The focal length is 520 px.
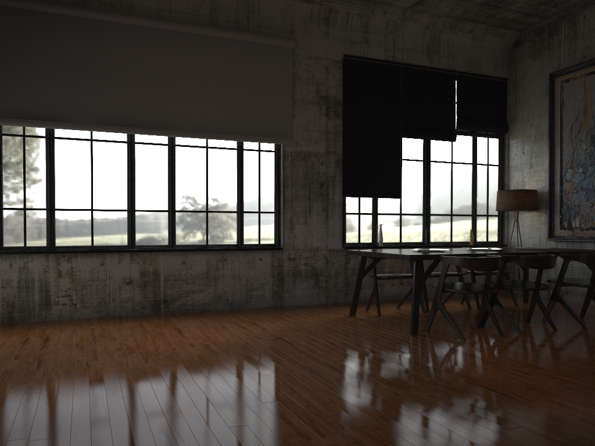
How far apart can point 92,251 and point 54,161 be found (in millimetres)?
1408

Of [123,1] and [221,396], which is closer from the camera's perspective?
[221,396]

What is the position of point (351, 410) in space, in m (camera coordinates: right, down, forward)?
(0.40, 1.24, 3.75)

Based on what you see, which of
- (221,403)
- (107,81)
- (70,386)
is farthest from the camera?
(107,81)

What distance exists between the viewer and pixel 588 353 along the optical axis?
216 inches

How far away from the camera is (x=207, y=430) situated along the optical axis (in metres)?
3.38

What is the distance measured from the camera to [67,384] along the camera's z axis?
4.37m

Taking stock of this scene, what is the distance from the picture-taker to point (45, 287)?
7347mm

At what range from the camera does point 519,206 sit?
31.3 ft

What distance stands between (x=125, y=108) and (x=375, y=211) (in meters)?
4.61

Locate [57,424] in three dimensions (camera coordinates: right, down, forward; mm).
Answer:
(-1613, 1247, 3465)

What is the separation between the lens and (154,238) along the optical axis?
26.3 feet

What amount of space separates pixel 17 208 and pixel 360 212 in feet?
18.2

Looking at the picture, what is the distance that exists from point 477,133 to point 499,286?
4666 millimetres

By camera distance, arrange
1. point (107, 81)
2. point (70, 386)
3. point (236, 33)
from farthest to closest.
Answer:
point (236, 33) → point (107, 81) → point (70, 386)

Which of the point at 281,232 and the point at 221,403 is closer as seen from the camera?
the point at 221,403

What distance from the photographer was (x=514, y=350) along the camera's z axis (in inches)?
221

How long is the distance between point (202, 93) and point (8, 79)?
2.69 meters

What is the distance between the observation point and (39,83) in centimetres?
724

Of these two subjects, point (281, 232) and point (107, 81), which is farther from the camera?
point (281, 232)

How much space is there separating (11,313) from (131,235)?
1.94 metres

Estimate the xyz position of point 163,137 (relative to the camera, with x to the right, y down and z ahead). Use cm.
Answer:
(-209, -160, 803)

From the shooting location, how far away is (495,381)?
4.47 m
